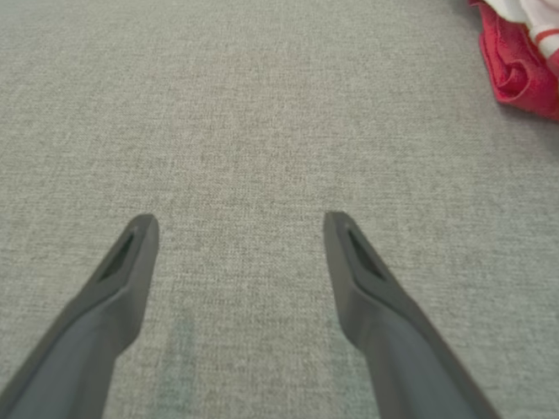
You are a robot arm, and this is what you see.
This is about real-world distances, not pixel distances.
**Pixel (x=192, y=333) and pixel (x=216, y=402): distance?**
0.021 m

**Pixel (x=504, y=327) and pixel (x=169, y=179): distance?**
0.124 m

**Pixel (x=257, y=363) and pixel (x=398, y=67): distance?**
0.164 m

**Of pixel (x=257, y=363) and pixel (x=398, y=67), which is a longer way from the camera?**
pixel (x=398, y=67)

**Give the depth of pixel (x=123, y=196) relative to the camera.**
0.160 m

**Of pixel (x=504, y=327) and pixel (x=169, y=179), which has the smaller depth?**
pixel (x=504, y=327)

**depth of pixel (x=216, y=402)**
0.117 m

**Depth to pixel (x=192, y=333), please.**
0.128 m

